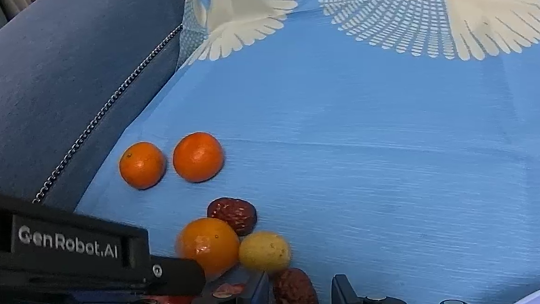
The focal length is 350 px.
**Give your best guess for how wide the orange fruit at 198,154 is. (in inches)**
1.5

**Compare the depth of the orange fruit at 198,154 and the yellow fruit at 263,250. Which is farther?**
orange fruit

